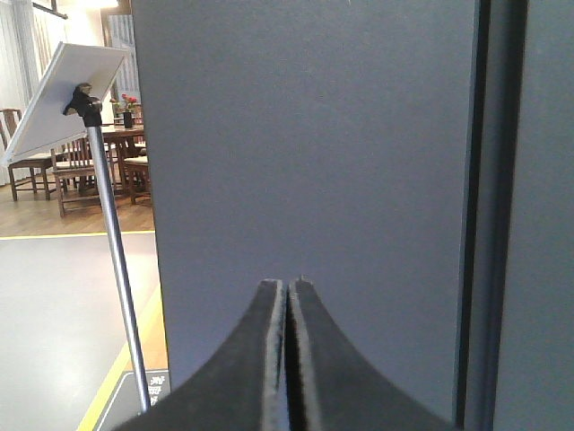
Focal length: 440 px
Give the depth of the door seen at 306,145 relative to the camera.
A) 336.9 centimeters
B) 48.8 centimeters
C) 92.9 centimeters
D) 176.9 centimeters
B)
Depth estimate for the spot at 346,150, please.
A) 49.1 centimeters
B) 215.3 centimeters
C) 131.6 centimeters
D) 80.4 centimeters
A)
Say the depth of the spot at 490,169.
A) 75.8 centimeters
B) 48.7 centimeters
B)
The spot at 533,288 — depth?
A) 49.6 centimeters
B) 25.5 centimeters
A)
